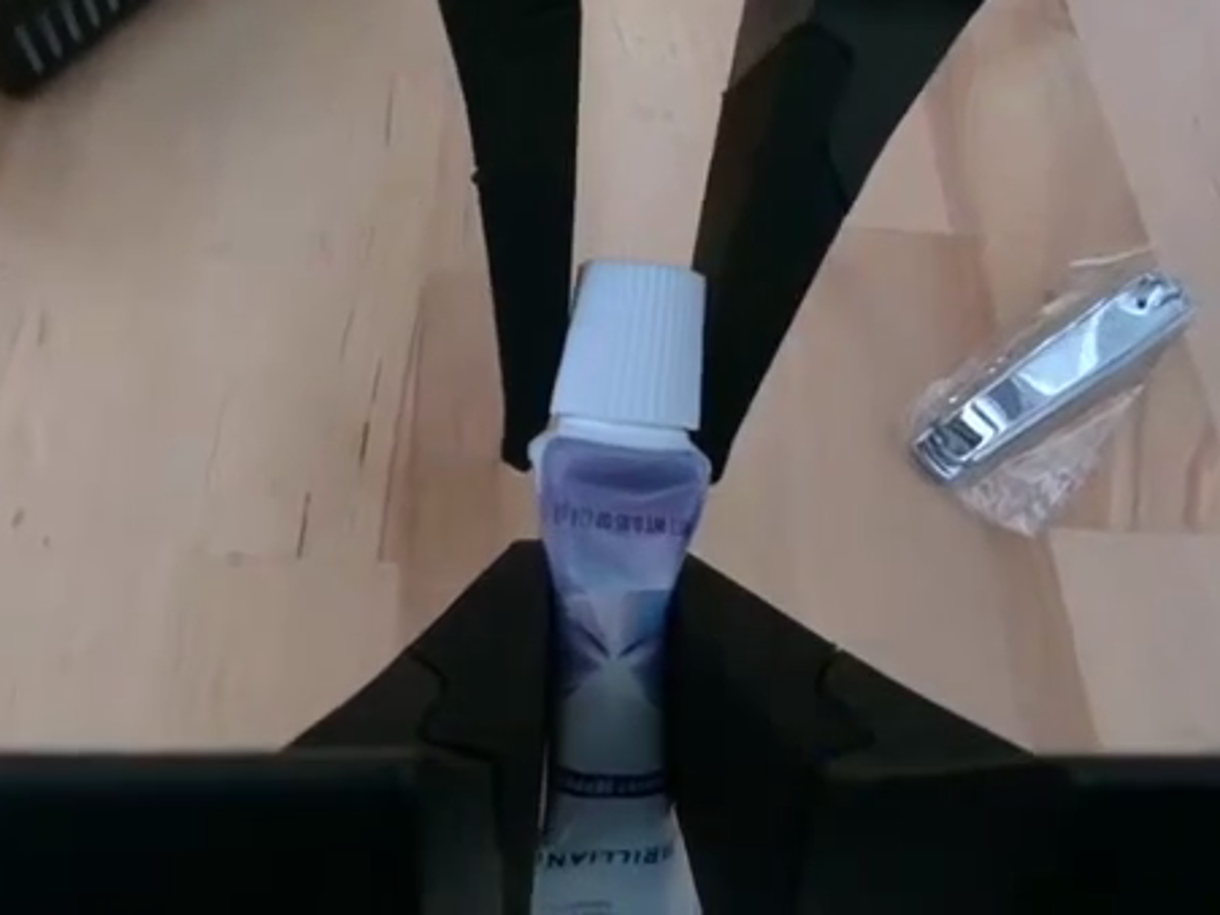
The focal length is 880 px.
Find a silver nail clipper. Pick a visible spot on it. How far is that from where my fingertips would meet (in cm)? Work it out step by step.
Where the fingertips would meet: pixel (599, 590), depth ~ 11.0 cm
Silver nail clipper: pixel (1086, 350), depth ~ 20.0 cm
Forward = object depth - fingertip depth = 20.0 - 11.0 = 9.0 cm
Right of the fingertips ~ 12.1 cm
Down from the fingertips ~ -3.9 cm
Total distance = sqrt(forward**2 + right**2 + down**2) = sqrt(9.0**2 + 12.1**2 + (-3.9)**2) = 15.6 cm
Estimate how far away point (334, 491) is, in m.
0.185
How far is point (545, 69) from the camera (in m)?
0.091
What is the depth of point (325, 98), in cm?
23.4
